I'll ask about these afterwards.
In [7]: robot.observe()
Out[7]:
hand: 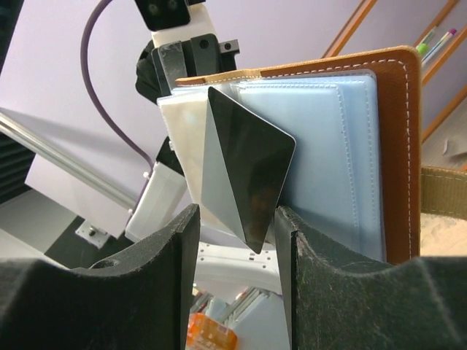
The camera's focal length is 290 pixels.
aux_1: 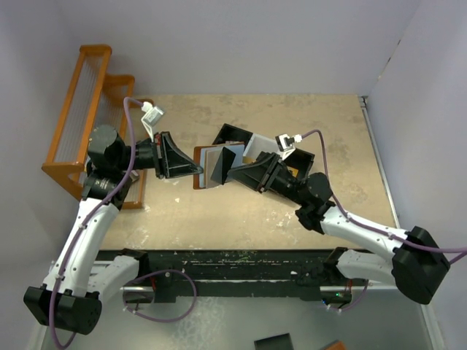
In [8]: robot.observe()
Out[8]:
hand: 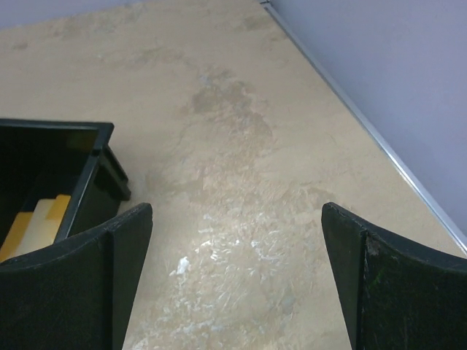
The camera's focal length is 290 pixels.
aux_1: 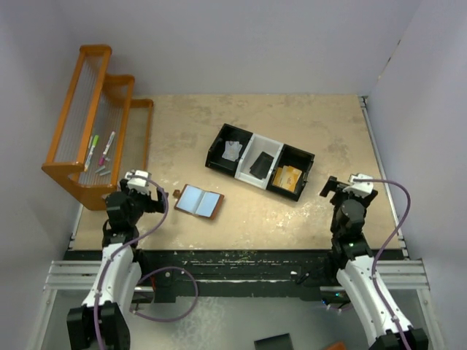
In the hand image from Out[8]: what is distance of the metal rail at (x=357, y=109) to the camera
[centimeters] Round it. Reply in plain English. The metal rail at (x=357, y=109) is at a depth of 37 centimeters.
